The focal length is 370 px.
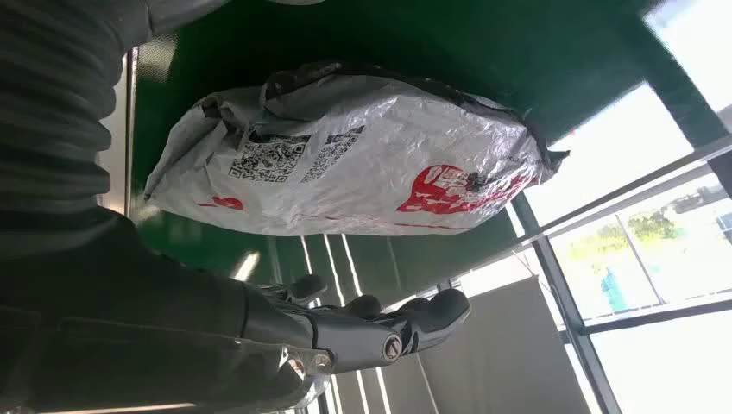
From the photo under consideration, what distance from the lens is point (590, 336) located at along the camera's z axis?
2.528 metres

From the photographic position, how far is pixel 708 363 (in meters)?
2.005

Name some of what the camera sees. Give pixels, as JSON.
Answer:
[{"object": "package", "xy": [346, 164]}]
